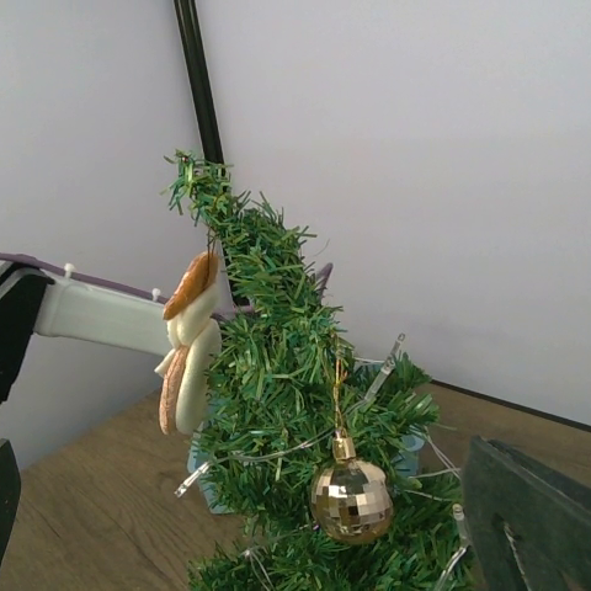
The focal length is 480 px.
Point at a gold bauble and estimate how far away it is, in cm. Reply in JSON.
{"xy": [351, 505], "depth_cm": 20.5}
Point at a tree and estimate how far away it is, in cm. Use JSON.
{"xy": [270, 376], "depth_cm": 25.2}
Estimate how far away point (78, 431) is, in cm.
93.8
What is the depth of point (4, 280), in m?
0.465
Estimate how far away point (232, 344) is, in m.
0.282
